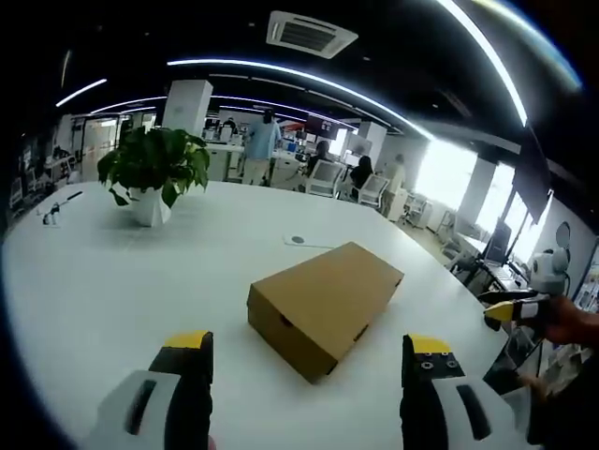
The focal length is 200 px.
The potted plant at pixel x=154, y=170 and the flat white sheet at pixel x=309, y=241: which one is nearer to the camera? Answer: the potted plant
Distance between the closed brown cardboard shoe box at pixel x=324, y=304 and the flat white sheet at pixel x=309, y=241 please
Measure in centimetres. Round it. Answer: approximately 37 cm
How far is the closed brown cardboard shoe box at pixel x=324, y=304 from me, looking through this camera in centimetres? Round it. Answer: approximately 27 cm
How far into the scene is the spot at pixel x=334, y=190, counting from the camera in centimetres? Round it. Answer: approximately 278 cm
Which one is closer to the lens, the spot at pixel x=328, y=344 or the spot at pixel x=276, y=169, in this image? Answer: the spot at pixel x=328, y=344
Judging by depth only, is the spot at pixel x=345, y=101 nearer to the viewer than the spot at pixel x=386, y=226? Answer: no
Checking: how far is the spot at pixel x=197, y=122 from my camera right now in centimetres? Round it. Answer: approximately 369 cm
